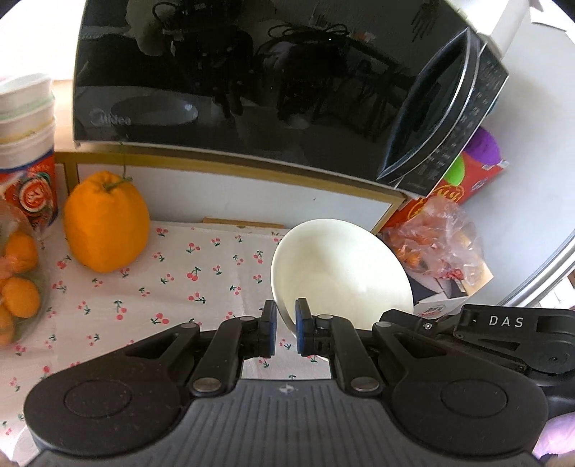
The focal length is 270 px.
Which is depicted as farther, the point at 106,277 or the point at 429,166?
the point at 429,166

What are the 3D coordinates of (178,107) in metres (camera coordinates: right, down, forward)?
(-0.090, -0.114, 0.192)

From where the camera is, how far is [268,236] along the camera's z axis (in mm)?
362

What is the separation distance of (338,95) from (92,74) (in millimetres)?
223

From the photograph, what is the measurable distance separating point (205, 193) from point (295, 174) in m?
0.118

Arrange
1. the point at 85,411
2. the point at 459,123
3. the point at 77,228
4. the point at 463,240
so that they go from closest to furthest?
1. the point at 85,411
2. the point at 77,228
3. the point at 459,123
4. the point at 463,240

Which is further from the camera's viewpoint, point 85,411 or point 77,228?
point 77,228

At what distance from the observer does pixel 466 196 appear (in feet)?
1.908

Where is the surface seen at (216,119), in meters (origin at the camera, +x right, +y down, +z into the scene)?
(-0.060, -0.108, 0.212)

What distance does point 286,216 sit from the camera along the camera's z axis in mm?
388

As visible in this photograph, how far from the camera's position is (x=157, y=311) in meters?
0.236

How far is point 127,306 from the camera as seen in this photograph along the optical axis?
0.734 ft

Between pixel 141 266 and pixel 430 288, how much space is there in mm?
585

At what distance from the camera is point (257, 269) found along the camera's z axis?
31.9cm

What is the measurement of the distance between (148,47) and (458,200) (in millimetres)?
731

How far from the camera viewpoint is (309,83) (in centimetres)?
21.0

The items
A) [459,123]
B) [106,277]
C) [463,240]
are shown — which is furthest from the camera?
[463,240]

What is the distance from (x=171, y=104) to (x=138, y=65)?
4.8cm

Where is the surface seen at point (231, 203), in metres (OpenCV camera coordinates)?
(-0.071, -0.051, 0.347)

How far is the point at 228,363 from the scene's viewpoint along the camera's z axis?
6.8 centimetres

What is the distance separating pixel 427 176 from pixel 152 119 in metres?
0.339

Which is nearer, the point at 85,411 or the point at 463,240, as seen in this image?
the point at 85,411

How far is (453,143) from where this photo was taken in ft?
0.935
